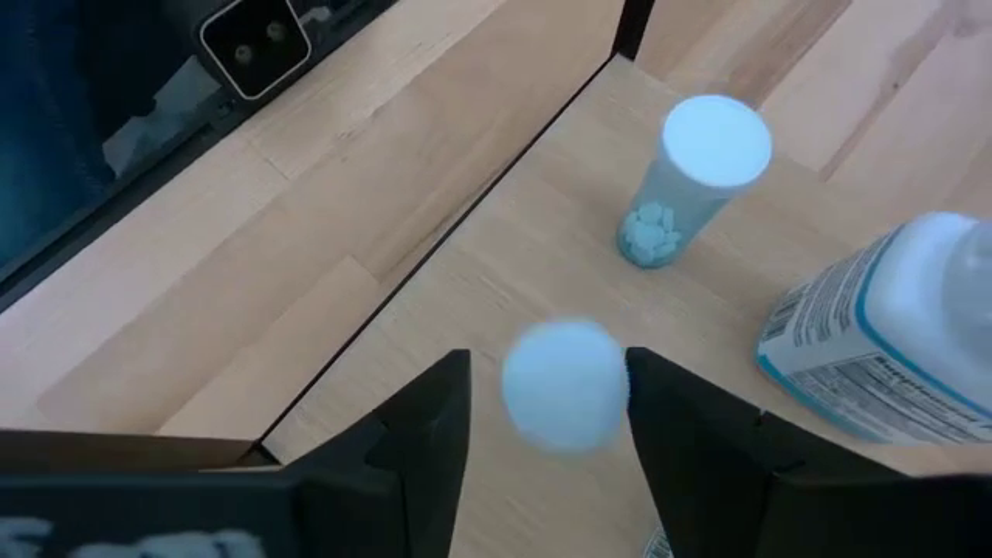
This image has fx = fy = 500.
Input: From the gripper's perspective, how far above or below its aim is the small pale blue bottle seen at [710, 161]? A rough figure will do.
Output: up 4 centimeters
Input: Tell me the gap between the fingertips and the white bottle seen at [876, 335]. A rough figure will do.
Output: ~8 centimeters
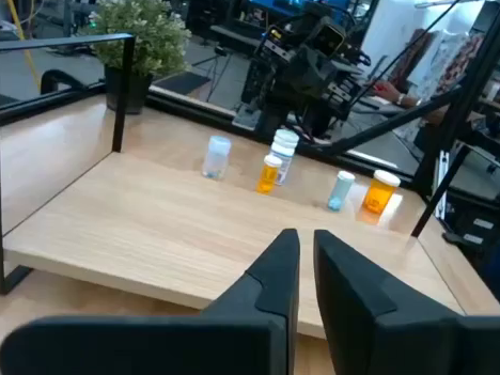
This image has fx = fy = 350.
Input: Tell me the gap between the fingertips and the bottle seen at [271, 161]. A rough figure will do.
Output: ~40 centimeters
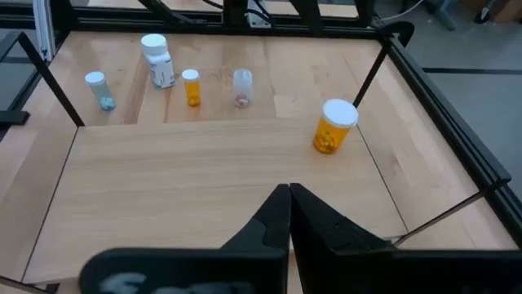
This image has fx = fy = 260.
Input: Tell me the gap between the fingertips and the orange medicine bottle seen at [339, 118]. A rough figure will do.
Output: ~23 centimeters
